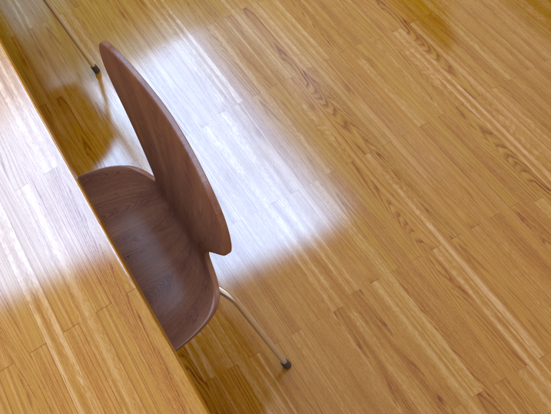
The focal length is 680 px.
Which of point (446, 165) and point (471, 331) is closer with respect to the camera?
point (471, 331)

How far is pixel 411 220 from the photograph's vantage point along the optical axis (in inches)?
61.9

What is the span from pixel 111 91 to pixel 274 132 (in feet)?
1.55

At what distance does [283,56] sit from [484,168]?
0.60 meters

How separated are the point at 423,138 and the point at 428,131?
0.03 metres

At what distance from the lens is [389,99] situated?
5.66 ft

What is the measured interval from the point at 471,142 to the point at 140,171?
831 mm

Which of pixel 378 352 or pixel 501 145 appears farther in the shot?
pixel 501 145

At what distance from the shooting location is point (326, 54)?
181 cm

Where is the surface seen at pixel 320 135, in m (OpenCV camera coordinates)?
(0.11, -0.18, 1.70)

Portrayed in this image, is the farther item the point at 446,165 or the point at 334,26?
the point at 334,26

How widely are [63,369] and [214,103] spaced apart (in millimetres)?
1034

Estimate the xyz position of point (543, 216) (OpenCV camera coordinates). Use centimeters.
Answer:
(60, 2, 154)

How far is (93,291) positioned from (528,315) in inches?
37.3

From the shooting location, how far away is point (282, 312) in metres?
1.50

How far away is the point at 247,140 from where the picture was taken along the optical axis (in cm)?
172

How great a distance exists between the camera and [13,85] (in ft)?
3.58

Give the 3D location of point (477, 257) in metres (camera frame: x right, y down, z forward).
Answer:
(0.44, 0.11, 1.52)

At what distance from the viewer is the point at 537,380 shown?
4.56 ft

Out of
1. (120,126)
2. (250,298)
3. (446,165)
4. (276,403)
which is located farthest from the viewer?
(120,126)

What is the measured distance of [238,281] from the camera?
1548 mm

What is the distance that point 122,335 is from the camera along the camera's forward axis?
2.89 ft

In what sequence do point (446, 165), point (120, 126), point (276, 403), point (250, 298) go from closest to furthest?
point (276, 403), point (250, 298), point (446, 165), point (120, 126)
